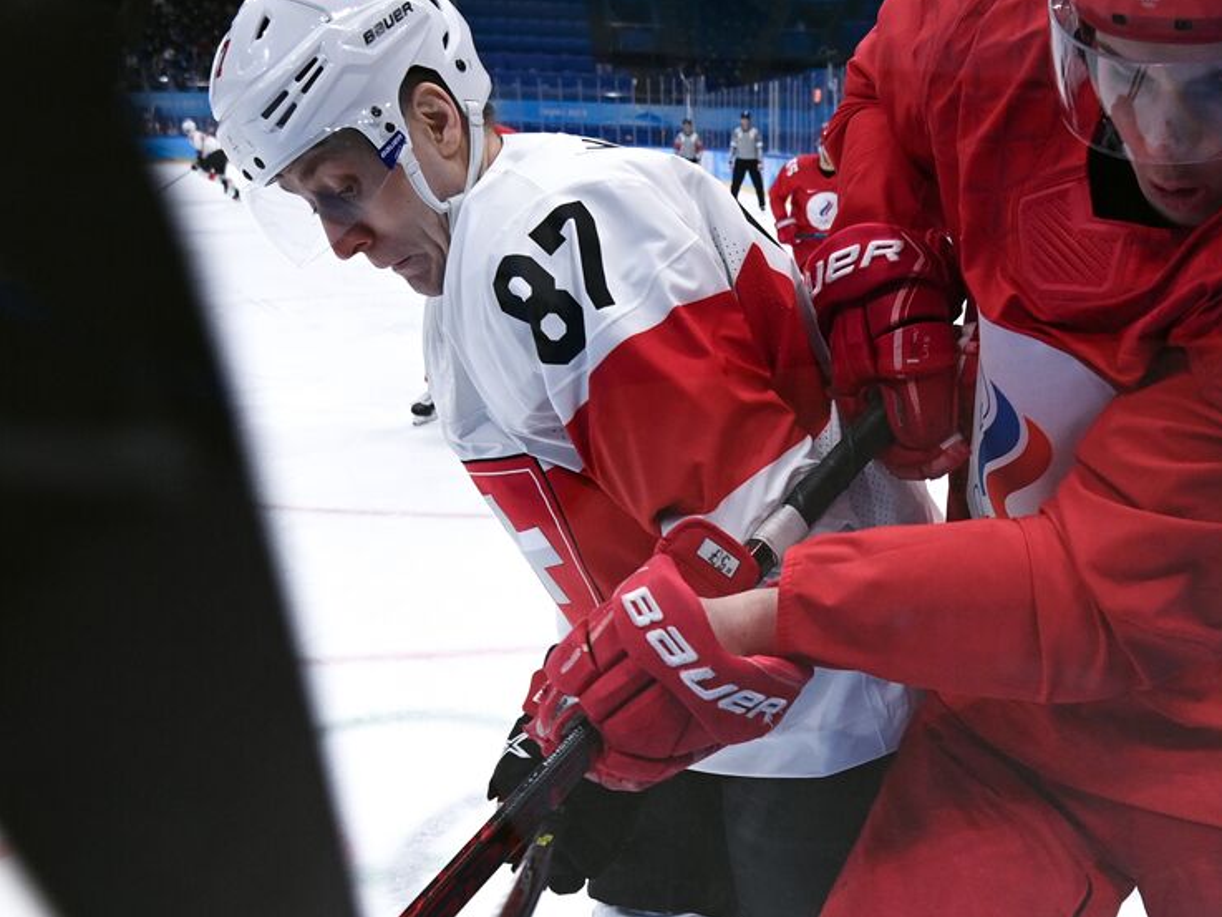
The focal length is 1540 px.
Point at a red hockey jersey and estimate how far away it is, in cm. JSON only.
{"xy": [1183, 423], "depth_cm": 117.4}
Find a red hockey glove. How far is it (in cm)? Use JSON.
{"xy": [662, 667], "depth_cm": 130.3}
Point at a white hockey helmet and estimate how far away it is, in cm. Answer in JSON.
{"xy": [339, 63], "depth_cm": 137.0}
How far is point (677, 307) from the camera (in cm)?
137.0
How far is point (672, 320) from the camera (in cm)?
136.3
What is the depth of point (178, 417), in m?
0.642
